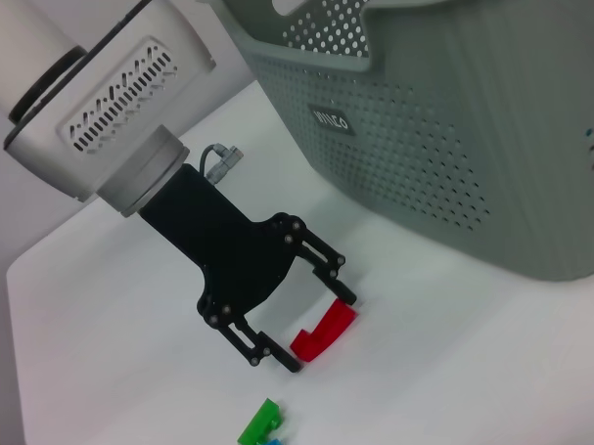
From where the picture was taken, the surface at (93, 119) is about 0.291 m away.
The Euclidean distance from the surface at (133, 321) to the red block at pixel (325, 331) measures 0.228 m.
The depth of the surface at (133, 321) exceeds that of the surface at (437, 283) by 0.155 m.
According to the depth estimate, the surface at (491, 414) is 0.316 m from the camera.
